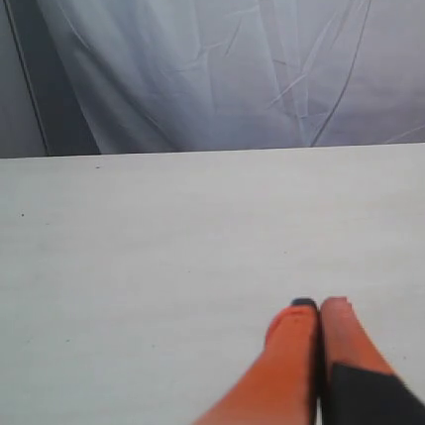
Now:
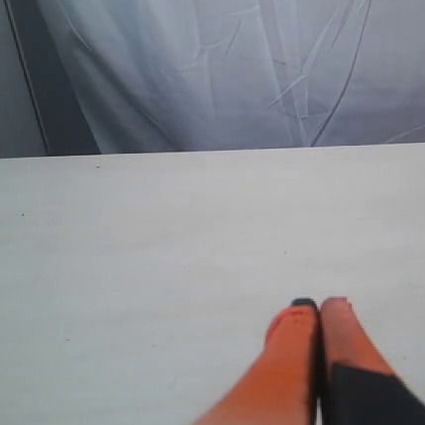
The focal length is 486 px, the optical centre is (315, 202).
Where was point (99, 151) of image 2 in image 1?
[99, 151]
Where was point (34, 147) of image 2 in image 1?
[33, 147]
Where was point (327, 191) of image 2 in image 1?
[327, 191]
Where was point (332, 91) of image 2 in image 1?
[332, 91]
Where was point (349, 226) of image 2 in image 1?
[348, 226]
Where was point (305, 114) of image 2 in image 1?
[305, 114]
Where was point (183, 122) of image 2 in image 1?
[183, 122]
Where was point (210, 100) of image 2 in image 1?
[210, 100]
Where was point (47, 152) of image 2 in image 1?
[46, 152]
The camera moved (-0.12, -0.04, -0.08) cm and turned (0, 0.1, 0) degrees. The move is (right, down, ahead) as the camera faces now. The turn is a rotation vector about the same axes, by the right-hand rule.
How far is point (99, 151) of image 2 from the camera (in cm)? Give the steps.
In image 1: (99, 151)
Lens distortion: small
Without the rotation = (99, 151) rotated by (0, -0.1, 0) degrees = (98, 151)
Disparity in x = 98 - 99 = -1 px, too small to triangulate
Estimated depth ~ 91.4 cm
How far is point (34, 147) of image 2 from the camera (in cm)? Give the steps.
In image 1: (33, 147)
Lens distortion: small
Without the rotation = (33, 147) rotated by (0, -0.1, 0) degrees = (32, 147)
Disparity in x = 32 - 34 = -2 px, too small to triangulate
Estimated depth ~ 98.4 cm
